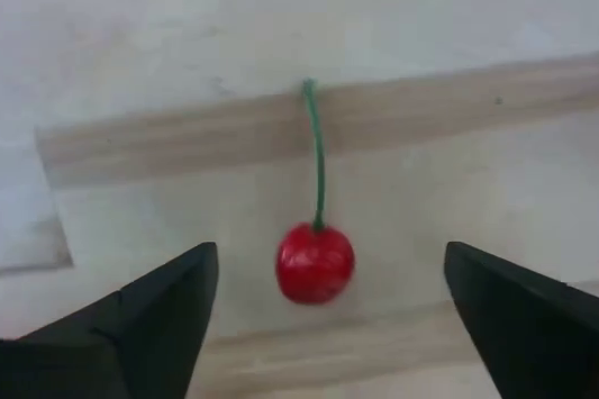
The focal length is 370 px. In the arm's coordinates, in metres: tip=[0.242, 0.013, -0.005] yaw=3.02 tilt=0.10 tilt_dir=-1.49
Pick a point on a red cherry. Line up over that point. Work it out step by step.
Red cherry: pixel (315, 264)
Where the gripper would land: (342, 256)
Offset right in the picture ~ -0.008 m
Offset up in the picture ~ 0.003 m
Picture right, in the arm's axes = (cos(yaw), sin(yaw)) = (cos(3.02), sin(3.02)) = (-0.993, 0.121)
Picture up, in the arm's axes = (-sin(yaw), cos(yaw)) = (-0.121, -0.993)
Move = offset right * picture right + offset up * picture up = -0.008 * (-0.993, 0.121) + 0.003 * (-0.121, -0.993) = (0.008, -0.004) m
New position = tip + move = (0.242, 0.013) + (0.008, -0.004) = (0.250, 0.009) m
Distance to move = sqrt(0.008**2 + (-0.004)**2) = 0.009 m
Already lined up (within 0.02 m)? 0.009 < 0.02, so yes
